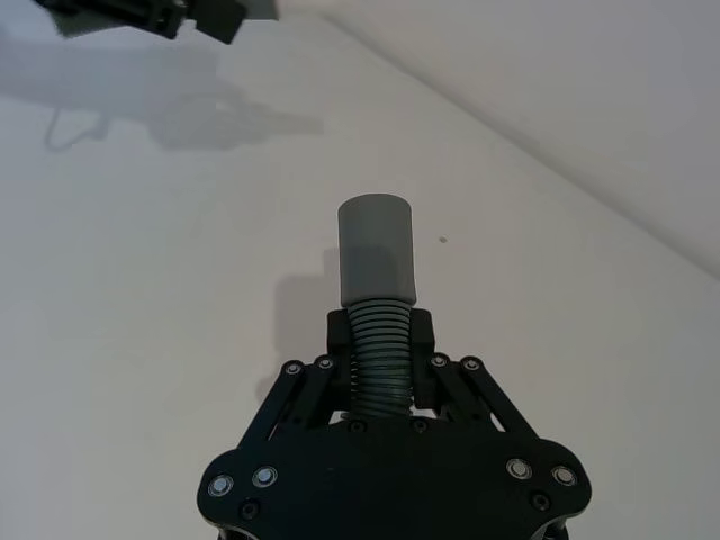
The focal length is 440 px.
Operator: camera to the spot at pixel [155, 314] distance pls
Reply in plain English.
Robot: Measured from the camera, the spot at pixel [155, 314] is 29.6 cm away.
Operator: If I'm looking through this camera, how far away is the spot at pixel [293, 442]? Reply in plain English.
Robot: The estimated depth of the spot at pixel [293, 442] from the camera is 11.1 cm.
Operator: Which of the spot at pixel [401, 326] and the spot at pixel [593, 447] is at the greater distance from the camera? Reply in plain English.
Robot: In terms of distance to the camera, between the spot at pixel [401, 326] and the spot at pixel [593, 447] the larger belongs to the spot at pixel [593, 447].
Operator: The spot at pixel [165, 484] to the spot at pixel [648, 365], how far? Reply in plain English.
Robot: In the real scene, the spot at pixel [165, 484] and the spot at pixel [648, 365] are separated by 34.9 cm, point to point.
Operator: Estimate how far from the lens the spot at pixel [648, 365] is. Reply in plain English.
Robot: The depth of the spot at pixel [648, 365] is 34.0 cm.
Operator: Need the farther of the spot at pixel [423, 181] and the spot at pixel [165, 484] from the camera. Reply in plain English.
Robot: Comparing the spot at pixel [165, 484] and the spot at pixel [423, 181], the more distant object is the spot at pixel [423, 181].
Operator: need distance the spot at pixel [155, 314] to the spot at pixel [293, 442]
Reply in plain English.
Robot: The spot at pixel [155, 314] and the spot at pixel [293, 442] are 22.2 cm apart.
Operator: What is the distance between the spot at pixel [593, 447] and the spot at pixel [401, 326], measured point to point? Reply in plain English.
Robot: Measured in 3D, the distance from the spot at pixel [593, 447] to the spot at pixel [401, 326] is 22.4 cm.
